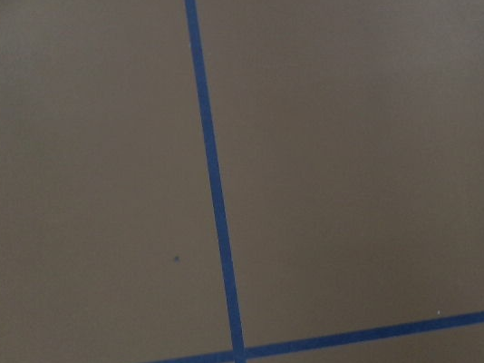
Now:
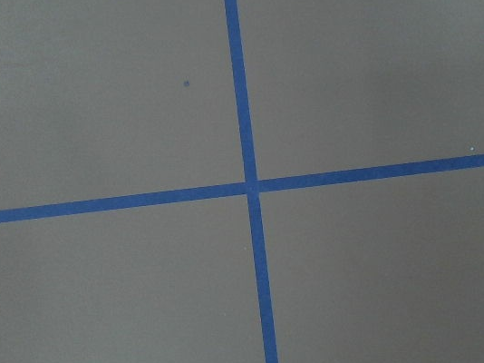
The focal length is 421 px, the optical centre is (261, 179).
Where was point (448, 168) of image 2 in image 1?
[417, 330]
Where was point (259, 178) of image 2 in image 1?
[246, 345]
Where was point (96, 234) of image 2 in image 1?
out of view
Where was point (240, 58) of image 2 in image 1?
[226, 233]
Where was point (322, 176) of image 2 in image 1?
[304, 342]
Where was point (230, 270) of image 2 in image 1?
out of view
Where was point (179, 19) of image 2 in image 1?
[169, 198]
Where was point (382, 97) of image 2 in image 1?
[355, 267]
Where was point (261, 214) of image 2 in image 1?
out of view
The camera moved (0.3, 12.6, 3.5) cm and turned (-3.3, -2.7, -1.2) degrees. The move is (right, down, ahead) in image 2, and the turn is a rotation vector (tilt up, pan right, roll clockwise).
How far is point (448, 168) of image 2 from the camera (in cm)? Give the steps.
Same point in image 1: (417, 330)
Lens distortion: small
Without the rotation = (417, 330) rotated by (3.3, 2.7, 1.2) degrees = (434, 309)
Parallax in y = 309 − 168 = 141 px
Pixels from centre = 309 − 179 = 130 px
Depth = (focal length × move down − pixels from centre × move ahead) ÷ parallax = (421 × 12.6 − 130 × 3.5) ÷ 141 = (5304.6 − 455) ÷ 141 = 4849.6 ÷ 141 = 34.4 cm
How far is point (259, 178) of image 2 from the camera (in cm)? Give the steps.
Same point in image 1: (246, 345)
Lens distortion: small
Without the rotation = (246, 345) rotated by (3.3, 2.7, 1.2) degrees = (263, 317)
Parallax in y = 317 − 178 = 139 px
Pixels from centre = 317 − 179 = 138 px
Depth = (focal length × move down − pixels from centre × move ahead) ÷ parallax = (421 × 12.6 − 138 × 3.5) ÷ 139 = (5304.6 − 483) ÷ 139 = 4821.6 ÷ 139 = 34.7 cm
